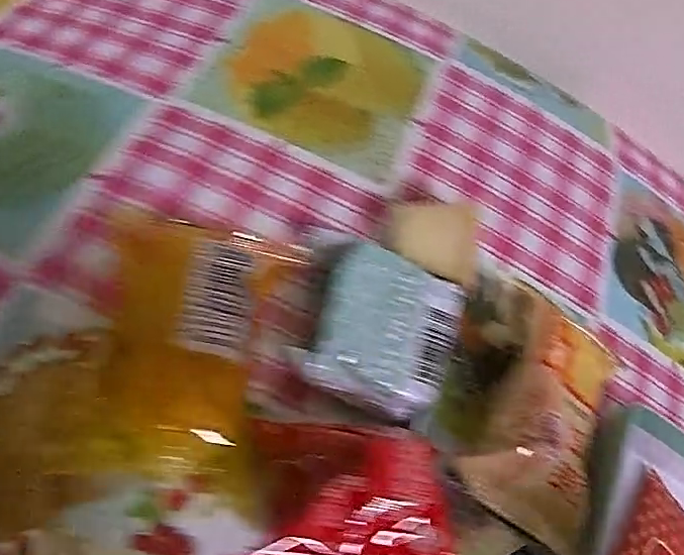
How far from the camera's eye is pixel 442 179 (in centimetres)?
31.5

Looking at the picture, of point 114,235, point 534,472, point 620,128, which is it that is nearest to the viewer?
point 534,472

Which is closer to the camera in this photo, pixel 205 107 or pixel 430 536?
pixel 430 536

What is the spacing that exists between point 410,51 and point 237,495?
0.27 meters

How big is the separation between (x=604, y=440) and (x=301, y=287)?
14.5 centimetres

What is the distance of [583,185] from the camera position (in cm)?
34.7

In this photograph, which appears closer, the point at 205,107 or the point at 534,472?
the point at 534,472

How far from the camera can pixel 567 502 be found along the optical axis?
211mm

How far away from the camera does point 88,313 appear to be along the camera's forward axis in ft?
0.72

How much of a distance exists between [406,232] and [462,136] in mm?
101

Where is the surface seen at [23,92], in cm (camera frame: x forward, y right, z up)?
(26.9, -15.2, 9.7)

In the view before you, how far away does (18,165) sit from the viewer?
0.24m

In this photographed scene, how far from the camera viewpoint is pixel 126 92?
288 mm

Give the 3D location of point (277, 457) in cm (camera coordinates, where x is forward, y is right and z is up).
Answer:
(19.6, -2.1, -5.9)

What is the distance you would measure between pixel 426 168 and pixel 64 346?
0.649ft

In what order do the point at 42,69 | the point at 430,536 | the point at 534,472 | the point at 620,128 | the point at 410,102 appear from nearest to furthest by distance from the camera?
1. the point at 430,536
2. the point at 534,472
3. the point at 42,69
4. the point at 410,102
5. the point at 620,128

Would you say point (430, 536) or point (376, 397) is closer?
point (430, 536)

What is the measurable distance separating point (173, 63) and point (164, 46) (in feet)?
0.05

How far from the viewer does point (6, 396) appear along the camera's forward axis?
191 mm

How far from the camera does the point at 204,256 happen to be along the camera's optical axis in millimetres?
198

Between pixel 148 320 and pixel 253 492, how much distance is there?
2.80 inches

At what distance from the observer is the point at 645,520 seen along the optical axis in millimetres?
238

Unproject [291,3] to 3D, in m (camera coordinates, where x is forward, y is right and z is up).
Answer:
(0.353, -0.025, 0.168)
